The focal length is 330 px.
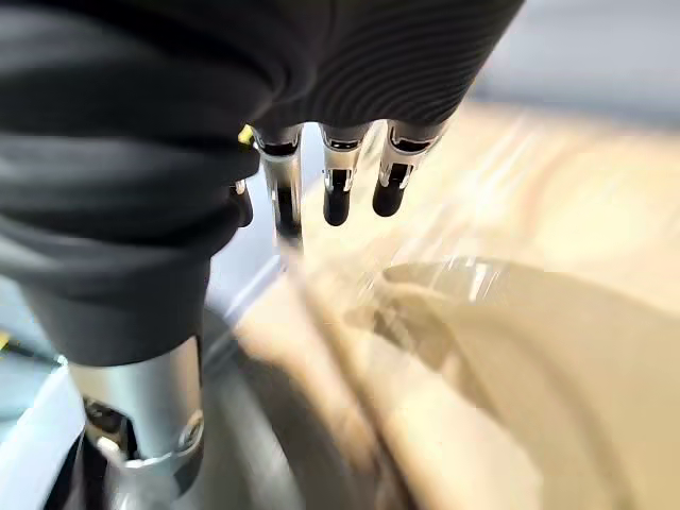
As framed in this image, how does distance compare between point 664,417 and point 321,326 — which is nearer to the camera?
point 664,417

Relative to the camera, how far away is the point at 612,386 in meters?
0.164

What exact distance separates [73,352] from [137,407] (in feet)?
0.059

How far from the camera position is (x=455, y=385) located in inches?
7.54

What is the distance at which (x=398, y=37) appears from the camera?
61 millimetres

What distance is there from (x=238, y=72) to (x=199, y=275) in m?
0.034

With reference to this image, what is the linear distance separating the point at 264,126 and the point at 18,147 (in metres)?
0.060

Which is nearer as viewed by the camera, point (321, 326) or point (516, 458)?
point (516, 458)

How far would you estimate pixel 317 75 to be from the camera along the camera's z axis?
6.7 cm

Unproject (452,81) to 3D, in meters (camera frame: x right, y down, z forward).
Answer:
(0.029, -0.043, 0.076)

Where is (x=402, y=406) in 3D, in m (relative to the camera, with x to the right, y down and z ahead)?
(0.045, 0.078, 0.194)

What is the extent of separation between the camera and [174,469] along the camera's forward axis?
0.271ft

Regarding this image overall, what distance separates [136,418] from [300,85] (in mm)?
75

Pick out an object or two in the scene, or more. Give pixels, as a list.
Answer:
- cardboard (510,351)

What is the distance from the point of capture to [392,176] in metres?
0.143

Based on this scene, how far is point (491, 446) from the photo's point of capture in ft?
0.561

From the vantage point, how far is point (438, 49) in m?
0.065
